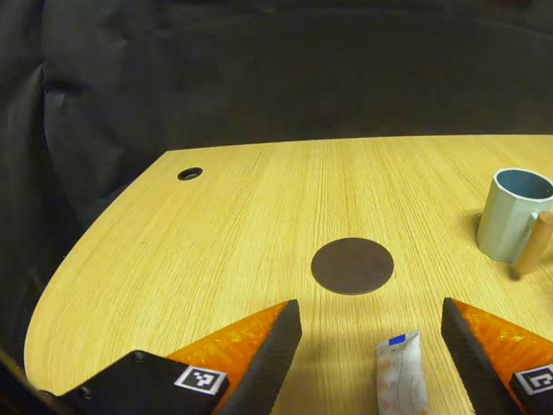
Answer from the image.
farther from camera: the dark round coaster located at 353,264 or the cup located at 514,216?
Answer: dark round coaster
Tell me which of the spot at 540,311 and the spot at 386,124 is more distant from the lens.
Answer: spot at 386,124
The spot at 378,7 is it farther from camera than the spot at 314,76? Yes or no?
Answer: no
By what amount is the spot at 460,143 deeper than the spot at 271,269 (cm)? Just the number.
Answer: 17.6
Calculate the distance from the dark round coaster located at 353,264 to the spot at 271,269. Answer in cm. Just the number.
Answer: 8.5
